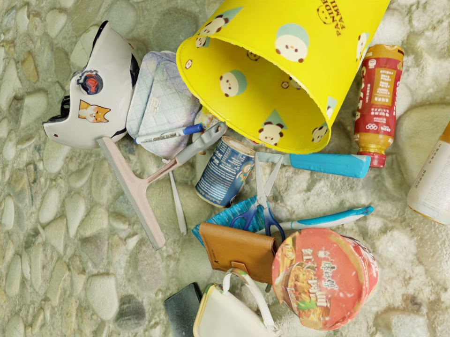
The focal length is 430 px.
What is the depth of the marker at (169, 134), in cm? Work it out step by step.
Edge pixels: (134, 142), (202, 127)
Physical size across the line of sight ≈ 13.0 cm
Apparent size = sqrt((202 - 134)^2 + (142 - 127)^2) = 70 px
Depth = focal length * physical size / apparent size = 430 * 13.0 / 70 = 79.9 cm
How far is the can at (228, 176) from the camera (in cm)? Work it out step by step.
Edge pixels: (242, 142), (210, 203)
Physical size across the line of sight ≈ 12.4 cm
Apparent size = sqrt((242 - 210)^2 + (203 - 142)^2) = 69 px
Depth = focal length * physical size / apparent size = 430 * 12.4 / 69 = 77.3 cm
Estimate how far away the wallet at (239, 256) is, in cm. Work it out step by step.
Edge pixels: (199, 232), (276, 250)
Physical size across the line of sight ≈ 13.1 cm
Apparent size = sqrt((276 - 199)^2 + (250 - 232)^2) = 79 px
Depth = focal length * physical size / apparent size = 430 * 13.1 / 79 = 71.3 cm
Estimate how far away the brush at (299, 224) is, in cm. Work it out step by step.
Edge pixels: (193, 235), (373, 207)
Physical size across the line of sight ≈ 30.7 cm
Apparent size = sqrt((373 - 193)^2 + (235 - 207)^2) = 182 px
Depth = focal length * physical size / apparent size = 430 * 30.7 / 182 = 72.5 cm
